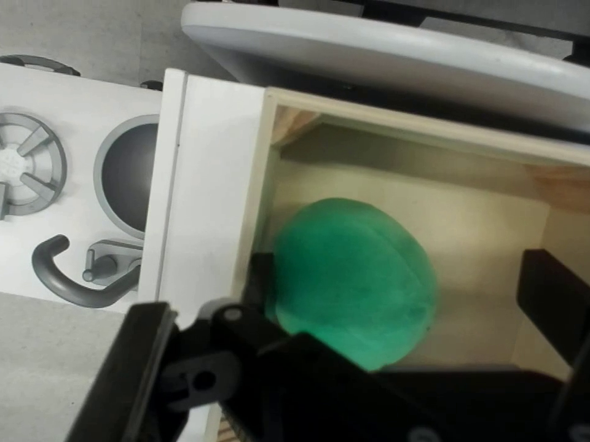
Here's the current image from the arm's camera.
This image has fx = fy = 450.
In terms of distance from the camera, by what margin does the surface at [345, 166] exceed the pale wooden box @ [465, 134]? Measure in cm.
Something like 6 cm.
Quick one: how much further out is the surface at [76, 116] than the surface at [181, 197]? Measure in cm.
Estimated 37 cm.
distance from camera to the surface at [400, 385]? Measure in cm.
That's 8 cm.
Tell me the distance between the camera and the surface at [236, 97]. Measure in cm.
I'd estimate 21 cm.
What depth would a depth sensor at the camera report for the surface at [277, 403]? Measure in cm.
I'd say 10 cm.
Can you tell how far the surface at [450, 388] is from the camera? Measure in cm.
9 cm.
